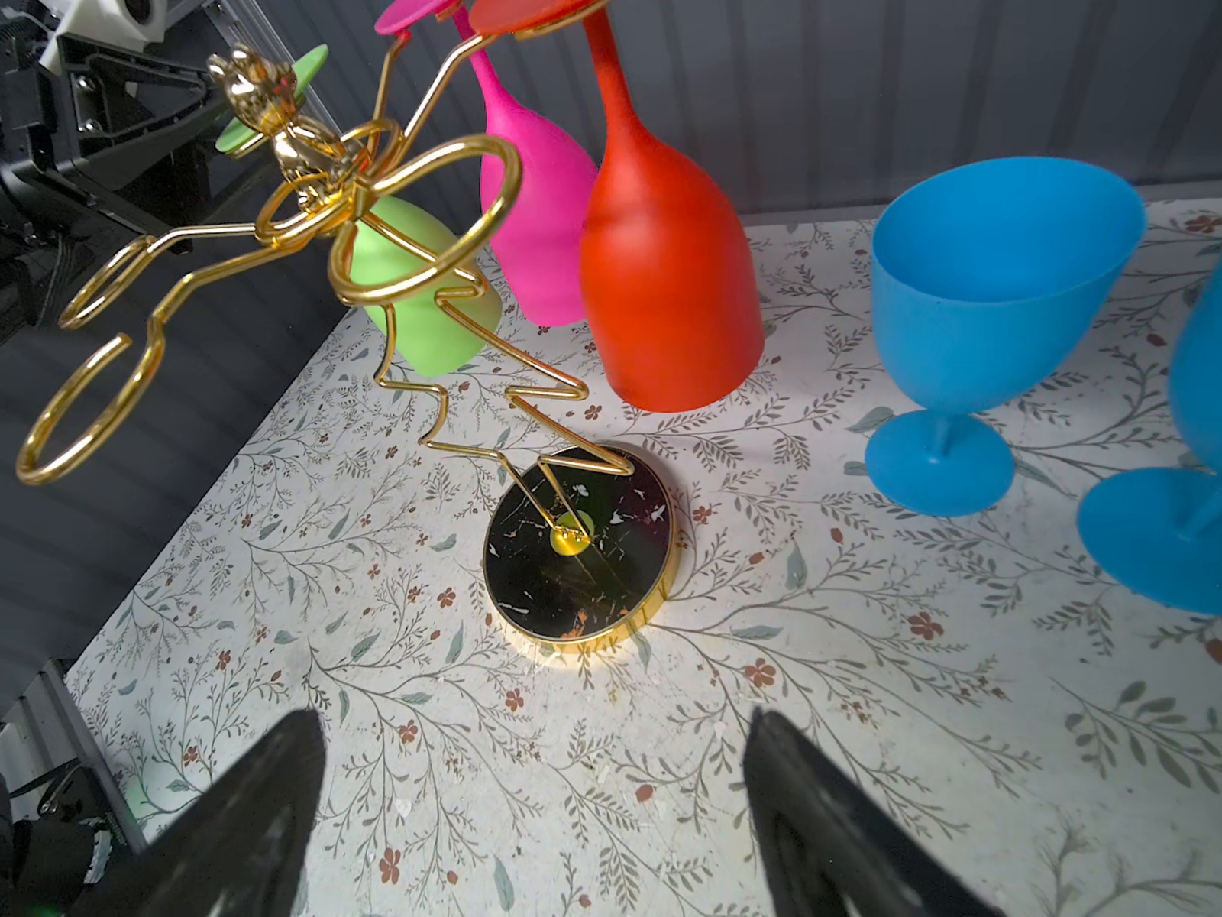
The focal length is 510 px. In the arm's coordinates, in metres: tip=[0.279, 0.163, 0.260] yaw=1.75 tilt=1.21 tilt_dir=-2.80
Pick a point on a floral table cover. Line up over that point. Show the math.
Floral table cover: pixel (1062, 724)
Where the gripper would land: (720, 851)
Offset right in the image ≈ 0.168 m
Offset up in the image ≈ 0.039 m
Image right, in the arm's axes = (cos(yaw), sin(yaw)) = (cos(1.75), sin(1.75)) = (-0.178, 0.984)
Image up, in the arm's axes = (-sin(yaw), cos(yaw)) = (-0.984, -0.178)
Move = offset right × image right + offset up × image up = 0.168 × (-0.178, 0.984) + 0.039 × (-0.984, -0.178) = (-0.068, 0.158) m
Goal = tip + move = (0.279, 0.163) + (-0.068, 0.158) = (0.211, 0.321) m
Length of the move = √((-0.068)² + 0.158²) = 0.172 m
Lined up to begin with (within 0.02 m)? 0.172 ≥ 0.02, so no
